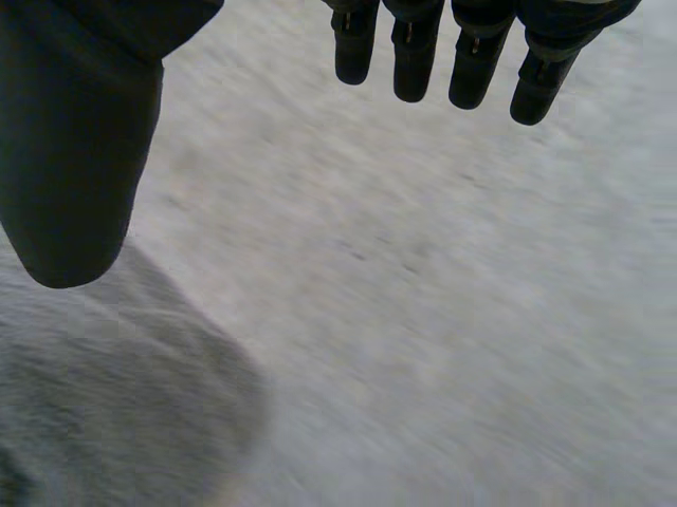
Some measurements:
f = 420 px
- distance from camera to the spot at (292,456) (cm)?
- 58.7 cm
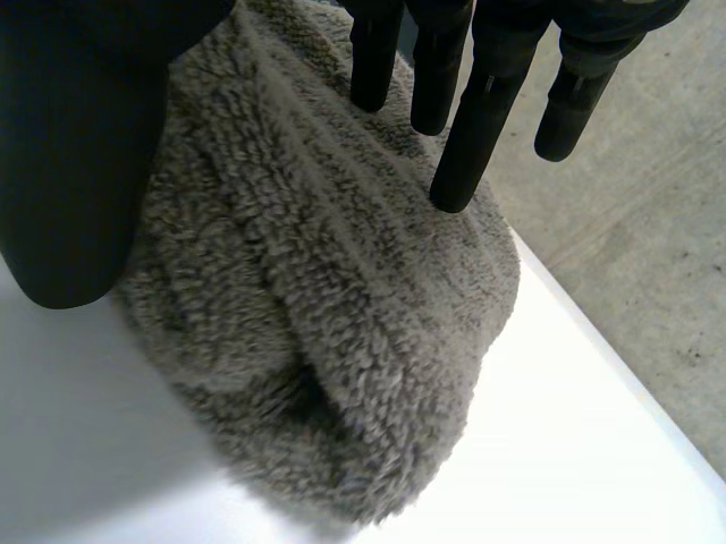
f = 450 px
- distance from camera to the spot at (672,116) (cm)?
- 62.2 cm
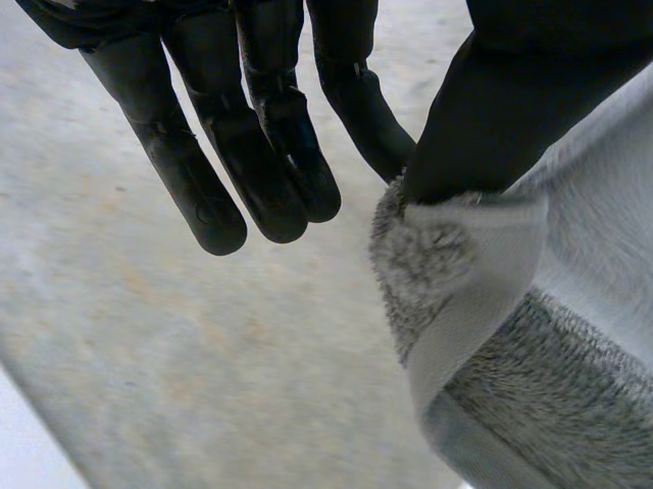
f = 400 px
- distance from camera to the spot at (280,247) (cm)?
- 69.6 cm
